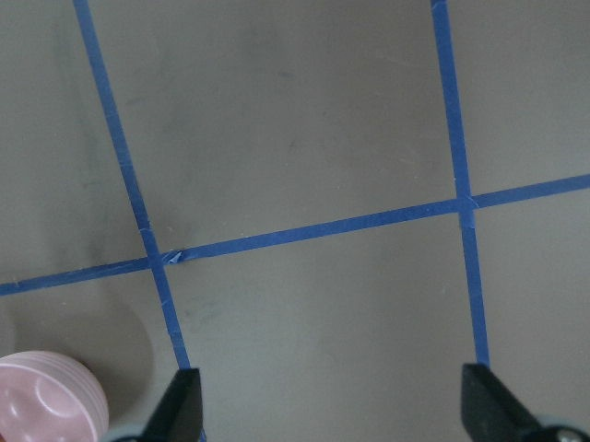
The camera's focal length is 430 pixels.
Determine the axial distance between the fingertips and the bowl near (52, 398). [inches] approximately 7.6 inches
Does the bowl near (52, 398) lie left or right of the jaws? left
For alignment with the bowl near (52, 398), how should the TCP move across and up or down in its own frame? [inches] 8.9 inches to the left and 4.5 inches down
